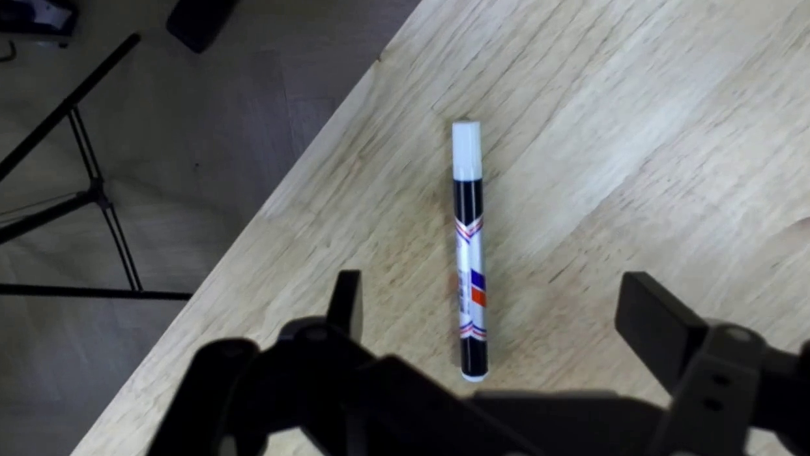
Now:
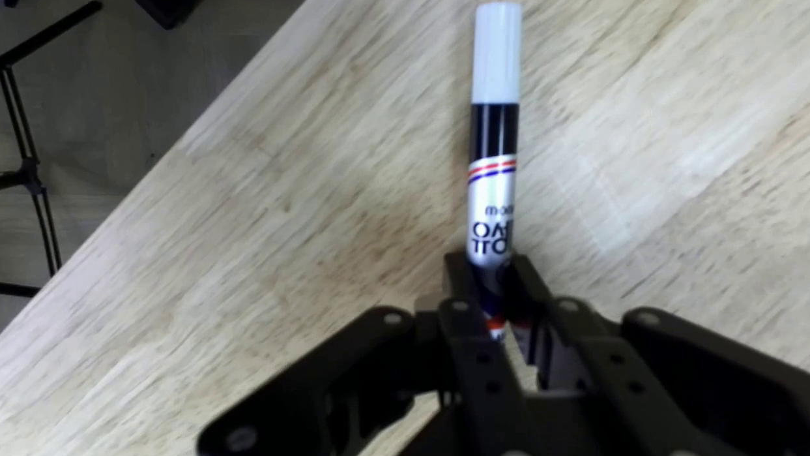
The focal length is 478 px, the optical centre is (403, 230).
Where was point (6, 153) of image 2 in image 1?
[75, 175]
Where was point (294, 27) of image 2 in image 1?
[322, 139]
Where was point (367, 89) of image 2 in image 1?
[370, 169]
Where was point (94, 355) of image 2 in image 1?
hidden
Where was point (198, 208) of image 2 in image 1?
[274, 249]
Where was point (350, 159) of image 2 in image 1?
[364, 212]
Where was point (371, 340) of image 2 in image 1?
on the gripper
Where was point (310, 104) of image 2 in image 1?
[336, 182]
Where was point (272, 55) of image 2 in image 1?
[310, 156]
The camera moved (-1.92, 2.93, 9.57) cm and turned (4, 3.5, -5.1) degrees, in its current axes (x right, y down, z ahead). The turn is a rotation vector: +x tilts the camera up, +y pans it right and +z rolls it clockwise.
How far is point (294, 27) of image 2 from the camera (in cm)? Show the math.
Match in image 1: (322, 139)
Lens distortion: small
Corrected for the turn = (322, 139) rotated by (-4, -3.5, 5.1) degrees = (300, 164)
Disparity in y = 164 - 27 = 137 px
Pixels from centre = 164 - 230 = -66 px
Depth = (focal length × move down - pixels from centre × move ahead) / disparity = (478 × 2.93 - (-66) × 9.57) / 137 = (1400.54 - (-631.62)) / 137 = 2032.16 / 137 = 14.8 cm
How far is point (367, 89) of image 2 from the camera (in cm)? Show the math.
Match in image 1: (370, 169)
Lens distortion: small
Corrected for the turn = (370, 169) rotated by (-4, -3.5, 5.1) degrees = (345, 198)
Disparity in y = 198 - 89 = 109 px
Pixels from centre = 198 - 230 = -32 px
Depth = (focal length × move down - pixels from centre × move ahead) / disparity = (478 × 2.93 - (-32) × 9.57) / 109 = (1400.54 - (-306.24)) / 109 = 1706.78 / 109 = 15.7 cm
